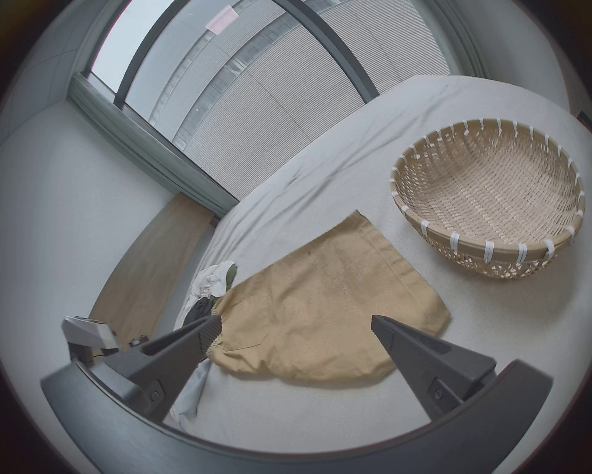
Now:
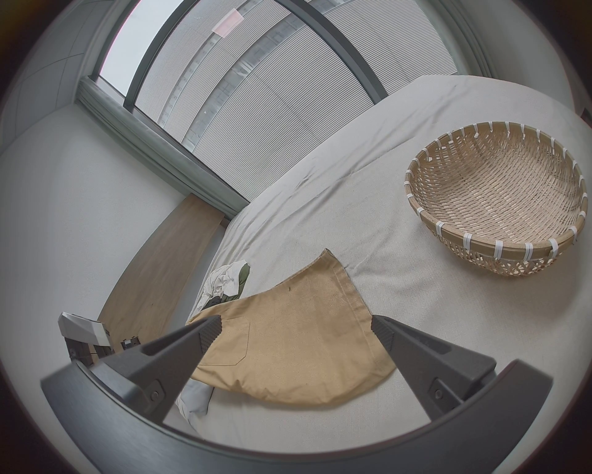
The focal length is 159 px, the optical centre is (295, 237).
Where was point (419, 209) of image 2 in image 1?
[404, 208]
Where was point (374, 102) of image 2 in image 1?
[365, 101]
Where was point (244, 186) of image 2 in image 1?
[234, 185]
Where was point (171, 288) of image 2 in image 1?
[160, 288]
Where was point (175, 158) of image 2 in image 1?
[165, 156]
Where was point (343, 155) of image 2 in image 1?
[332, 154]
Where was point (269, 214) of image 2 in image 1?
[258, 213]
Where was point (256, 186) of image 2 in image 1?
[246, 185]
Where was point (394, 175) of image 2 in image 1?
[382, 173]
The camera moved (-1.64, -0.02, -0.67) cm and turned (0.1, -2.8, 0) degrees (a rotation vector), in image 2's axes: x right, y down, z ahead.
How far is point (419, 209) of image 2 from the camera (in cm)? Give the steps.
In image 1: (404, 208)
Lens distortion: too large to triangulate
Depth ~ 15.2 cm
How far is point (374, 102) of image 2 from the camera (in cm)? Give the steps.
In image 1: (365, 101)
Lens distortion: too large to triangulate
Depth ~ 84.5 cm
